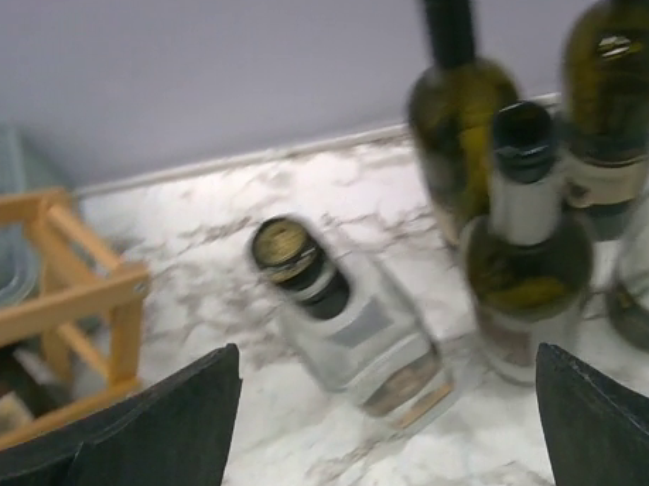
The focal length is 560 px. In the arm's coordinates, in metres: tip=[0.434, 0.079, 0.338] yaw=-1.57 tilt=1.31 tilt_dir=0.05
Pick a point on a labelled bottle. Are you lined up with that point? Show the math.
Labelled bottle: pixel (624, 57)
Going straight down, the gripper lands at: (487, 482)
Error right in the picture ≈ 0.111 m
Error up in the picture ≈ 0.205 m
Picture right, in the arm's axes = (cos(yaw), sin(yaw)) = (cos(-1.57), sin(-1.57)) = (0.001, -1.000)
Picture up, in the arm's axes = (-sin(yaw), cos(yaw)) = (1.000, 0.001)
Move = error right · picture right + error up · picture up = 0.111 · (0.001, -1.000) + 0.205 · (1.000, 0.001) = (0.205, -0.111) m
Goal = tip + move = (0.434, 0.079) + (0.205, -0.111) = (0.639, -0.032) m
Distance to move = √(0.205² + (-0.111)²) = 0.233 m
Lined up (within 0.02 m)? 0.233 ≥ 0.02, so no
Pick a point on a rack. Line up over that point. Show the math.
Rack: pixel (106, 287)
Going straight down, the gripper lands at: (487, 482)
Error right in the picture ≈ -0.221 m
Error up in the picture ≈ 0.108 m
Picture right, in the arm's axes = (cos(yaw), sin(yaw)) = (cos(-1.57), sin(-1.57)) = (0.001, -1.000)
Picture up, in the arm's axes = (-sin(yaw), cos(yaw)) = (1.000, 0.001)
Move = error right · picture right + error up · picture up = -0.221 · (0.001, -1.000) + 0.108 · (1.000, 0.001) = (0.108, 0.221) m
Goal = tip + move = (0.434, 0.079) + (0.108, 0.221) = (0.542, 0.300) m
Distance to move = √(0.108² + 0.221²) = 0.246 m
Already lined up (within 0.02 m)? 0.246 ≥ 0.02, so no
